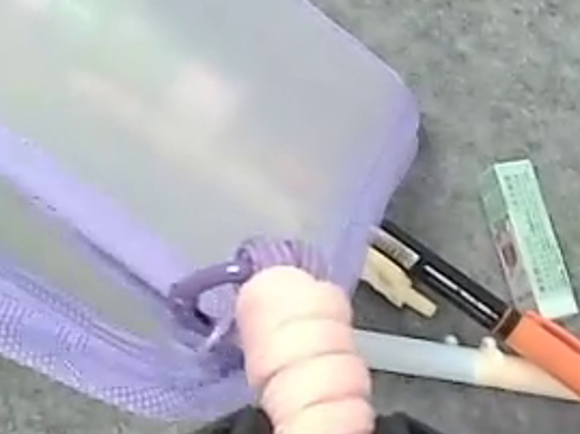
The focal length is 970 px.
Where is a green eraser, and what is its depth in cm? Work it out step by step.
Pixel: (512, 201)
Endpoints: (500, 163), (548, 315)
Span in pixels = √((548 - 500)² + (315 - 163)²) = 159 px
Actual span ≈ 5.8 cm
Depth = focal length × actual span / span in pixels = 970 × 5.8 / 159 = 35.4 cm
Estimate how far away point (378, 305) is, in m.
0.337
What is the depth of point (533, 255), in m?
0.344
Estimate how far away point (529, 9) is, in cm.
39.5
